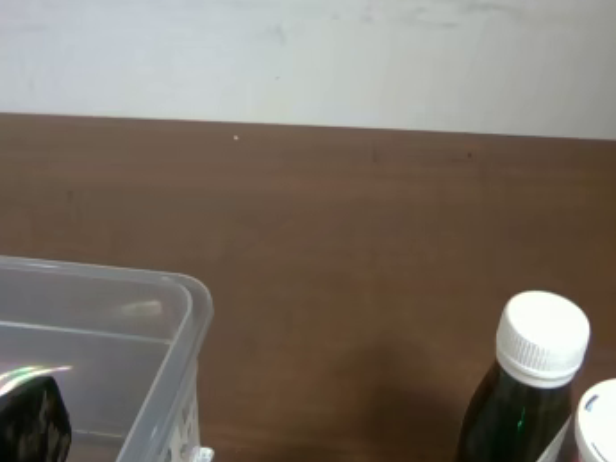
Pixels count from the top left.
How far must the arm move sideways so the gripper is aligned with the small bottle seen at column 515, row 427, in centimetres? Right by 6.1 cm.
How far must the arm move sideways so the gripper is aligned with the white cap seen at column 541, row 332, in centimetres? Right by 6.6 cm.
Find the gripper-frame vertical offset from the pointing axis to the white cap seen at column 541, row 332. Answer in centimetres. Down by 5.2 cm.
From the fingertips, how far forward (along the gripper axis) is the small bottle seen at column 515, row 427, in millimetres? About 84 mm.
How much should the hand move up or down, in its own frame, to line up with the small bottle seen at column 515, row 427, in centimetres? Down by 9.1 cm.
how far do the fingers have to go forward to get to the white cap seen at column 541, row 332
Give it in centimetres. About 8.6 cm.
